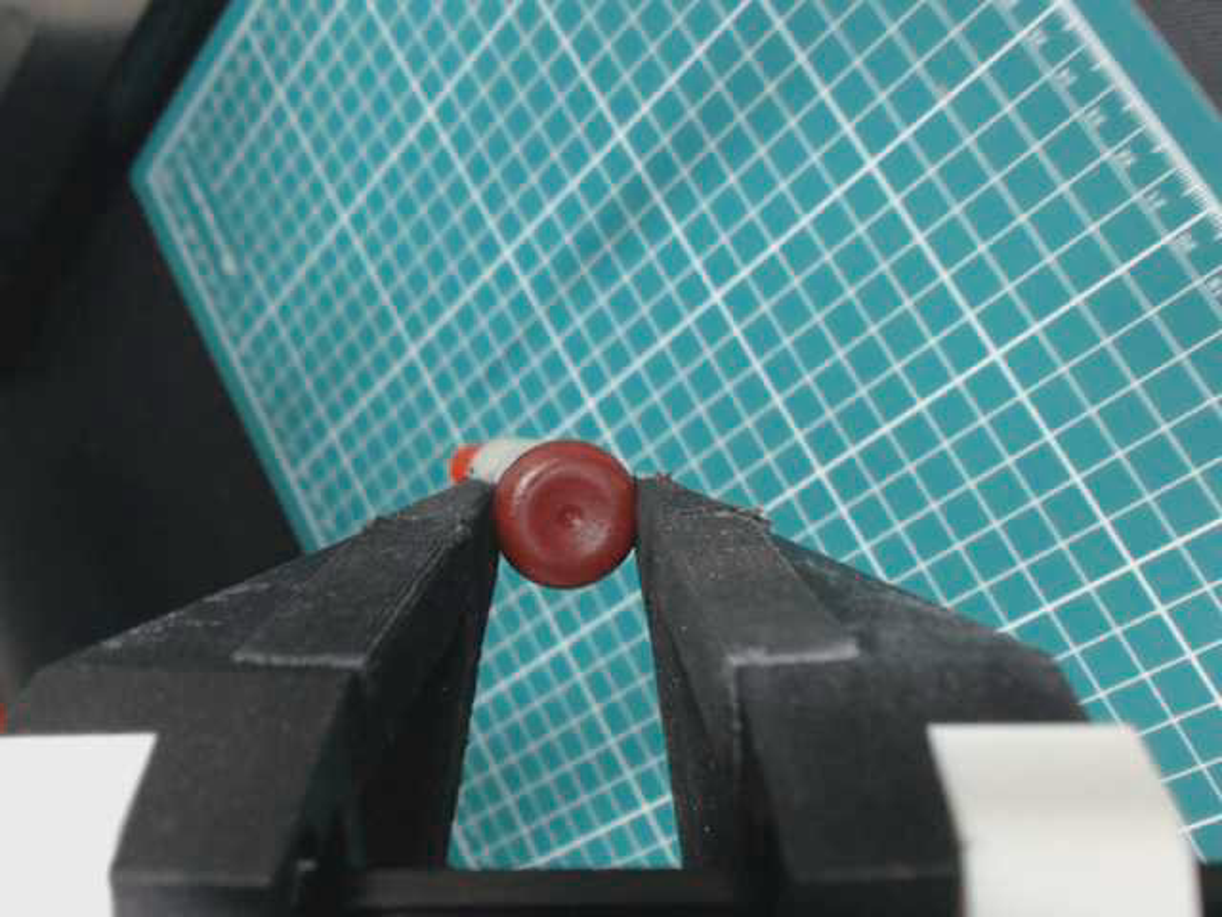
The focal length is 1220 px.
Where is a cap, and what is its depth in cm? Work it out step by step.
Position in the image: (568, 518)
Edge pixels: (565, 442), (565, 587)
Apparent span = 587 - 442 = 145 px
Actual span ~ 1.8 cm
Depth = focal length * actual span / apparent span = 1220 * 1.8 / 145 = 15.1 cm
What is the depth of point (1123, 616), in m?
0.241
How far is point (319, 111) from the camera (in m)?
0.381
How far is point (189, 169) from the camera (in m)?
0.432
